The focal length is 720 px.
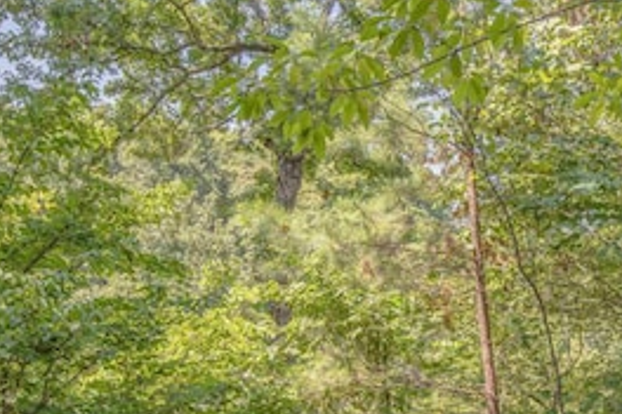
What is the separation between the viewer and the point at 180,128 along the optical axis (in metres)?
8.76

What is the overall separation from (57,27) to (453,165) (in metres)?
3.30

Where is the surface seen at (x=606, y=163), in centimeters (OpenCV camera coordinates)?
(226, -35, 522)

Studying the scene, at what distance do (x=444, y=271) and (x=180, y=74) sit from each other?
309cm

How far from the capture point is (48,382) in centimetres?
388

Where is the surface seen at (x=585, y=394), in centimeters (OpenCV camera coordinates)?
(314, 215, 767)

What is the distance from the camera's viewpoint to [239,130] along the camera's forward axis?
363 inches

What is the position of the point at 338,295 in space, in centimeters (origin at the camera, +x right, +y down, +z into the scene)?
(30, 90, 730)

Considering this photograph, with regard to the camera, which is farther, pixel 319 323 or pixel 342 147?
pixel 342 147

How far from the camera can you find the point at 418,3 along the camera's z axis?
5.12 ft

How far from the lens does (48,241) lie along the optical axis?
4603 mm

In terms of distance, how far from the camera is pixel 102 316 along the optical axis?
3.99m

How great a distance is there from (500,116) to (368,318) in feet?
8.81

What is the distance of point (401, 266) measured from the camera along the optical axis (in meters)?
8.58

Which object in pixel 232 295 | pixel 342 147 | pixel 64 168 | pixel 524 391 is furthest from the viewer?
pixel 342 147

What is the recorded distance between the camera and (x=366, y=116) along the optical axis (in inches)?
70.3

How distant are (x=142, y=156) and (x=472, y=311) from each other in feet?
15.7

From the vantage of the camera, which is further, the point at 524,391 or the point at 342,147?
the point at 342,147

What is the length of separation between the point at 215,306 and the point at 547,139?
3.24 meters

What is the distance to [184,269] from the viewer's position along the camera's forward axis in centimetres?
516

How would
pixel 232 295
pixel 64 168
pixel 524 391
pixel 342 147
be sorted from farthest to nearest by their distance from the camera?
pixel 342 147, pixel 524 391, pixel 232 295, pixel 64 168

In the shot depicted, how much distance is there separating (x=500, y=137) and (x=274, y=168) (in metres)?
5.45

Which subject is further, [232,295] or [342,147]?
[342,147]
